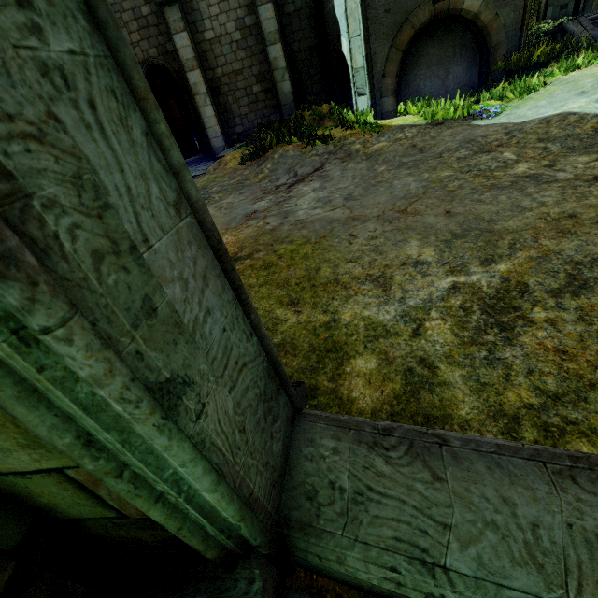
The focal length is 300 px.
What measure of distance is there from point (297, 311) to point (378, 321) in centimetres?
85

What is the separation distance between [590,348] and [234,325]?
2415mm

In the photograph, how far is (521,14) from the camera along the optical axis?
8.04 metres

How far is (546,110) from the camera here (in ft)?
19.2

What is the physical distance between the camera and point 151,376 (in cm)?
76

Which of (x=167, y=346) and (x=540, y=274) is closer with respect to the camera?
(x=167, y=346)

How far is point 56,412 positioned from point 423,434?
5.12 ft

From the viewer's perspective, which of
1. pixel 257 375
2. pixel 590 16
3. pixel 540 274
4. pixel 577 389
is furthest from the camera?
pixel 590 16

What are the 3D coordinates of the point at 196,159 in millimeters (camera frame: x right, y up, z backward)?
(-4676, 6384, -13664)

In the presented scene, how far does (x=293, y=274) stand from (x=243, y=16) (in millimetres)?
13074

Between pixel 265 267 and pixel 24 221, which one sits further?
pixel 265 267

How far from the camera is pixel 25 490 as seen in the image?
103cm

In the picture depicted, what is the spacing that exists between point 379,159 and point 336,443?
639 centimetres

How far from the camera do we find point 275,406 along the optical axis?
1.54 meters

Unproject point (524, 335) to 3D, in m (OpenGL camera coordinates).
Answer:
(1.70, -0.28, -2.26)

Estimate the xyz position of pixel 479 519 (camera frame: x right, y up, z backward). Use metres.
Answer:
(0.75, -0.91, -1.24)

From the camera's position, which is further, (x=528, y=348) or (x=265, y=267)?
(x=265, y=267)

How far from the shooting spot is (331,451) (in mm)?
1610

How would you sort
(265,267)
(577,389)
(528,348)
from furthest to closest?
(265,267) > (528,348) > (577,389)

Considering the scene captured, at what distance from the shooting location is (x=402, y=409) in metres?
2.04

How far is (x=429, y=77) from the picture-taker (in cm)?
894

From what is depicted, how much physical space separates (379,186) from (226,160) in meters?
7.80

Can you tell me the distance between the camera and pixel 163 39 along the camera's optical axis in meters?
11.5
